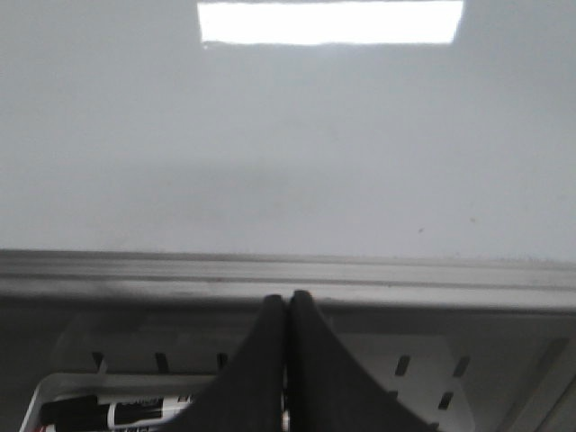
Which way should you move, and how far in each direction, so you point directly at the marker at <155, 411>? A rough figure will do.

Shift it 3 inches to the left and 6 inches down.

Tell me whether the jaws would still fall short of the marker at <155, 411> once pushed 3 inches along their axis. Answer yes or no.

yes

